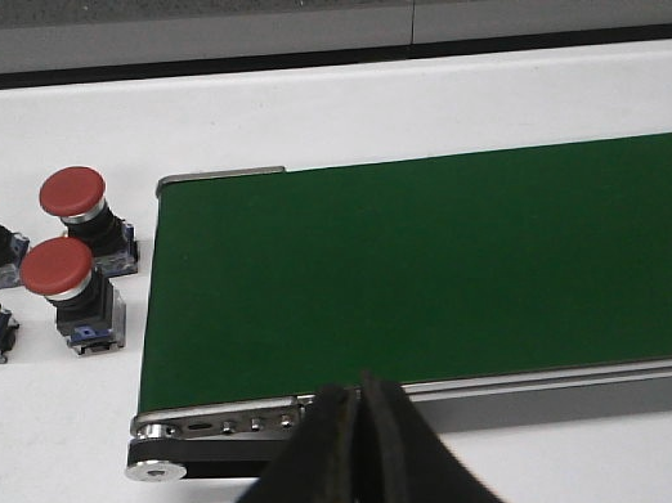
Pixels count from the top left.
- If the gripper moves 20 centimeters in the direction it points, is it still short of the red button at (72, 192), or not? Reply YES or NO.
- YES.
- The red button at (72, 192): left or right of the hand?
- Left.
